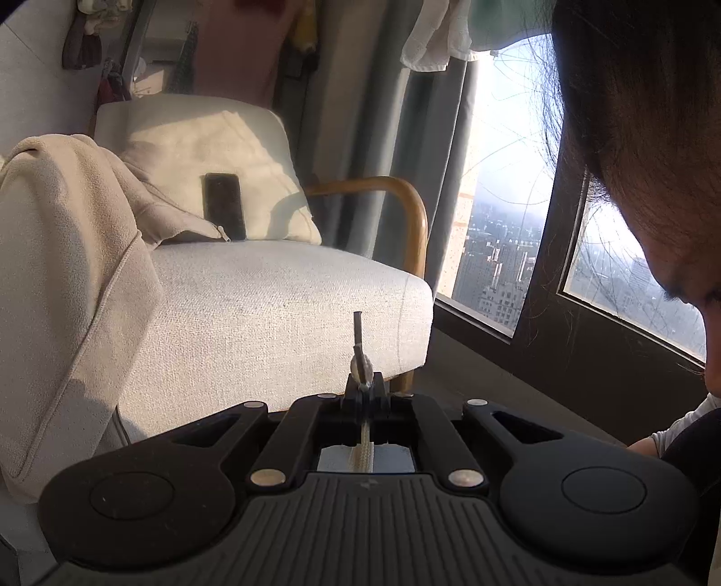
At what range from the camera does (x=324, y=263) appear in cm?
49.7

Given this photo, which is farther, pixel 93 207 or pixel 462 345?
pixel 462 345

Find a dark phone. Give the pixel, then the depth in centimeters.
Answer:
[224, 206], 59.2 centimeters

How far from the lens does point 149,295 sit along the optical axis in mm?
285

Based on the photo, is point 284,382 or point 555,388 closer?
point 284,382

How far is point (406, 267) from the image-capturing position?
63.3 centimetres

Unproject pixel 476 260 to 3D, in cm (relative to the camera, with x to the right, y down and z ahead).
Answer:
(32.9, -11.9, 97.2)

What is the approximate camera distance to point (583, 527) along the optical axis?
3.6cm

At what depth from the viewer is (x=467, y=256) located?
1.000 meters

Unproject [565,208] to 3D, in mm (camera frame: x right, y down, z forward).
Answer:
(486, -223, 700)

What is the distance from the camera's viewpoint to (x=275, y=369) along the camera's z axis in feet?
1.292

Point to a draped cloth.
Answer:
(68, 253)

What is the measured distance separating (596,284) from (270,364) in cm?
74.1

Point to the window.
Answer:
[505,226]

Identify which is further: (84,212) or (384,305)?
(384,305)

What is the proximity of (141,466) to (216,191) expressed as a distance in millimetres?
642

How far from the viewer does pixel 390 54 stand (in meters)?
0.733

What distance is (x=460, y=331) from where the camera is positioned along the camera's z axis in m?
0.978

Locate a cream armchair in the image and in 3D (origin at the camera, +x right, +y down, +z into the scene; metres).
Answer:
(271, 307), at (-0.110, 0.008, 0.376)

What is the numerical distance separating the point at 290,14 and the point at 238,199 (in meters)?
1.186

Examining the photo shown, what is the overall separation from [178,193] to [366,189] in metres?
0.384
